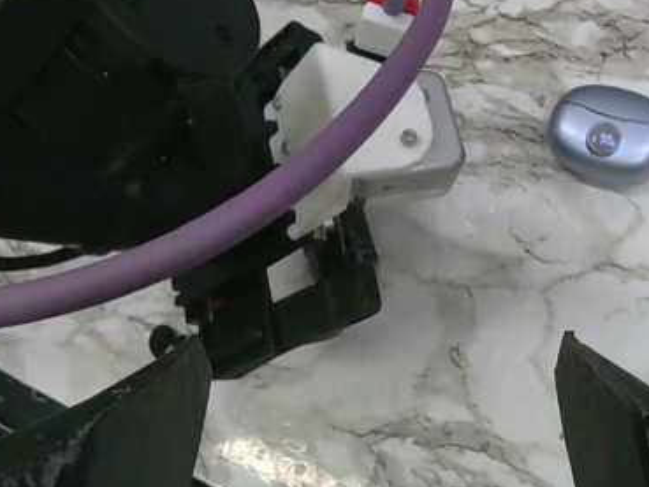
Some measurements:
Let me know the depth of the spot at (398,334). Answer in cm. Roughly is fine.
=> Around 38 cm
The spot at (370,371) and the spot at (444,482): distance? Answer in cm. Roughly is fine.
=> Around 7 cm
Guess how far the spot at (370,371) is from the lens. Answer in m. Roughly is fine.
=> Around 0.38 m
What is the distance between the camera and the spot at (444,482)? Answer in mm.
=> Around 351 mm
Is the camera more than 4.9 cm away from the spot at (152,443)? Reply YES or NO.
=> YES
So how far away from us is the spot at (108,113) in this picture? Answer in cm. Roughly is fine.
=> Around 19 cm
